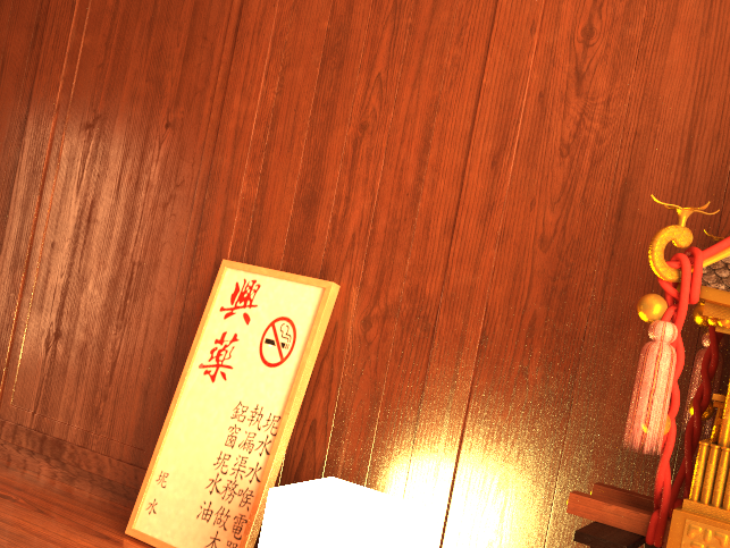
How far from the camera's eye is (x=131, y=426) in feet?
9.98

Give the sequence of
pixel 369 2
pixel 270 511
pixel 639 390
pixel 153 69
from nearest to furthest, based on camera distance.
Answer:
1. pixel 639 390
2. pixel 270 511
3. pixel 369 2
4. pixel 153 69

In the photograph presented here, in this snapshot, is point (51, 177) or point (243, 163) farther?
point (51, 177)

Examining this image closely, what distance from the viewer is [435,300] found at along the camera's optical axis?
8.51 feet

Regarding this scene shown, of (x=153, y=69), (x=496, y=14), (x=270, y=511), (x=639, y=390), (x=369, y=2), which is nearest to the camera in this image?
(x=639, y=390)

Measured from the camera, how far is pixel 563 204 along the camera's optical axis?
8.04 ft

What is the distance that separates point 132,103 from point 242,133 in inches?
18.1

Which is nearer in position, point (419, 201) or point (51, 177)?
point (419, 201)

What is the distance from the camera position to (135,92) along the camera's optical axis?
3.15 m

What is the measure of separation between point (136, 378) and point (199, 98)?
2.86ft

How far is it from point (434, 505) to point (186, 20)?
64.3 inches

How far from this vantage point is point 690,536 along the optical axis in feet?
5.82

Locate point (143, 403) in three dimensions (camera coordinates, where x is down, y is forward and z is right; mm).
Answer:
(389, 3028, -667)

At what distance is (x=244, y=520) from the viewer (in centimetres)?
258

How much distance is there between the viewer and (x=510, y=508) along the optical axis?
2455mm

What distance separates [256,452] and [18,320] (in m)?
1.13

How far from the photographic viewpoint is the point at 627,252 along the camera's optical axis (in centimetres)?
237

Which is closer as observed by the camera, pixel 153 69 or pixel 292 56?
pixel 292 56

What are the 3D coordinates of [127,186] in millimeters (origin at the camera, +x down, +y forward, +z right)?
(-274, 3130, -744)

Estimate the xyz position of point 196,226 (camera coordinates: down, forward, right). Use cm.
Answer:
(-14, 298, -50)

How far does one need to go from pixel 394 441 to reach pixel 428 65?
3.27ft

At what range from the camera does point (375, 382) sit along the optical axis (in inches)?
105

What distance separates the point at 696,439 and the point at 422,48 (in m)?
1.23
